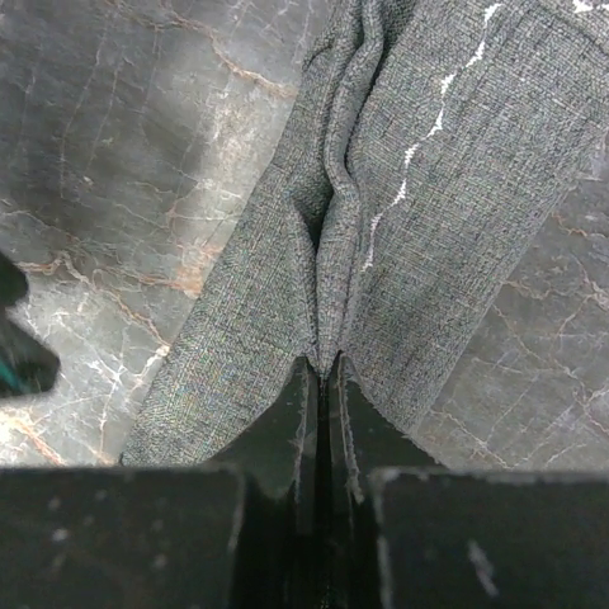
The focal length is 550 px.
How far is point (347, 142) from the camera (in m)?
0.172
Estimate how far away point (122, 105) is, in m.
0.181
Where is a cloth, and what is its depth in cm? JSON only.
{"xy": [448, 123], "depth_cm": 16.8}
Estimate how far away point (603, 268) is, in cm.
18.6
